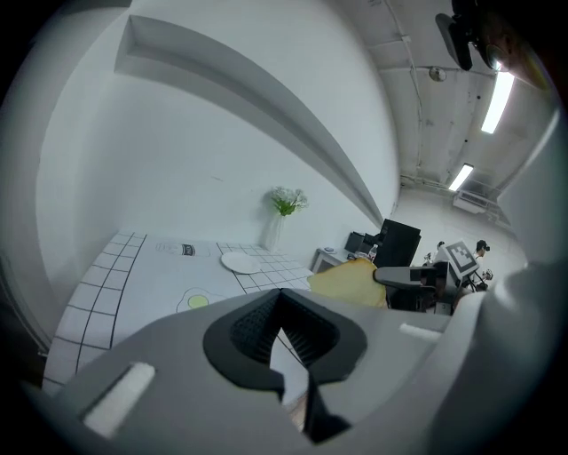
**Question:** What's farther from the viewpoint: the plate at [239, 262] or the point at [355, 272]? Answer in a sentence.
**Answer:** Of the two, the plate at [239, 262] and the point at [355, 272], the farther is the plate at [239, 262].

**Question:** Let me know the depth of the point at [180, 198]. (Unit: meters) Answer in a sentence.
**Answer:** Looking through the camera, the point at [180, 198] is about 0.453 m away.

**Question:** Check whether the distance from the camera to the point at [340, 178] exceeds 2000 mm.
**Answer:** No

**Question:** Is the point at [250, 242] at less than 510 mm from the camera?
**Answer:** No

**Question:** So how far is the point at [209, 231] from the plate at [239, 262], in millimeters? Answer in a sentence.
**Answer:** The real-world distance between the point at [209, 231] and the plate at [239, 262] is approximately 223 mm.

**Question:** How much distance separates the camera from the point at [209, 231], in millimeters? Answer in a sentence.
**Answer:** The point at [209, 231] sits 569 mm from the camera.

